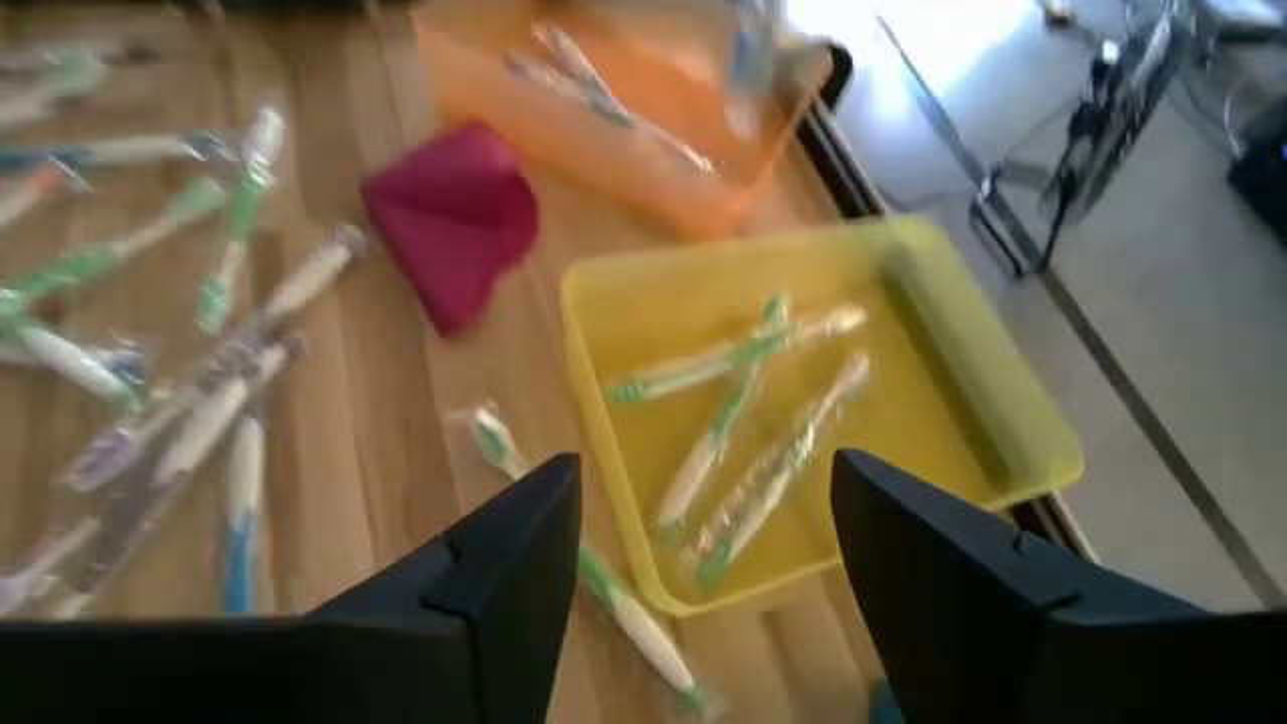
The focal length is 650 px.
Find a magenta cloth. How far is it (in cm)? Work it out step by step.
Pixel: (449, 202)
Edge pixels: (399, 263), (527, 185)
Size in the image = sqrt((527 - 399)**2 + (263 - 185)**2) = 150 px
Real size ~ 9.5 cm
Depth = focal length * real size / size in the image = 650 * 9.5 / 150 = 41.2 cm
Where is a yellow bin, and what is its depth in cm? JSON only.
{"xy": [954, 415], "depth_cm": 42.5}
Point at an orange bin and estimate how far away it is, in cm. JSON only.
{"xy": [654, 43], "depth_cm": 54.5}
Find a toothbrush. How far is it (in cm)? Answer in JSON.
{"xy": [266, 137], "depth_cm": 41.8}
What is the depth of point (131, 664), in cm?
3.4
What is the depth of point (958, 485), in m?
0.401
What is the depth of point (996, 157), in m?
2.044
